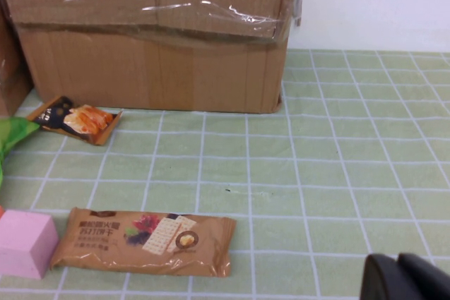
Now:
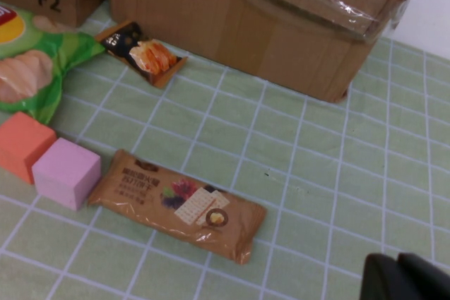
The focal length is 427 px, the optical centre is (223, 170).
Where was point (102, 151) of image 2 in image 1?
[56, 216]
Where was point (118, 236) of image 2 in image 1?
[90, 291]
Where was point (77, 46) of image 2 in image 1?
[10, 129]
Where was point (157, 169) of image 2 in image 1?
[114, 213]
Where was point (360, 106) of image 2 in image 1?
[299, 109]
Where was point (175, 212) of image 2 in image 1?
[143, 247]
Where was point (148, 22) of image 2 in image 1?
[77, 92]
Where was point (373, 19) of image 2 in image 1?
[275, 20]
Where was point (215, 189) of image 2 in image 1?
[179, 215]
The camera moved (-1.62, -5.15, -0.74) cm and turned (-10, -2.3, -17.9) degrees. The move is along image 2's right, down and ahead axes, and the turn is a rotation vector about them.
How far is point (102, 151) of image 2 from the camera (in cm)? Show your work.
Match in image 1: (56, 216)
Lens distortion: small
Without the rotation = (56, 216) rotated by (10, 2.3, 17.9) degrees = (80, 92)
Parallax in y = 92 - 151 = -59 px
Pixels from centre = 92 - 170 = -78 px
Depth = (focal length · move down - pixels from centre · move ahead) / parallax = (427 · (-5.15) - (-78) · (-0.74)) / (-59) = (-2199.05 - 57.72) / (-59) = -2256.77 / (-59) = 38.3 cm
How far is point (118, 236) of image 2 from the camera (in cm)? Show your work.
Match in image 1: (90, 291)
Lens distortion: small
Without the rotation = (90, 291) rotated by (10, 2.3, 17.9) degrees = (93, 172)
Parallax in y = 172 - 236 = -64 px
Pixels from centre = 172 - 170 = 2 px
Depth = (focal length · move down - pixels from centre · move ahead) / parallax = (427 · (-5.15) - 2 · (-0.74)) / (-64) = (-2199.05 - (-1.48)) / (-64) = -2197.57 / (-64) = 34.3 cm
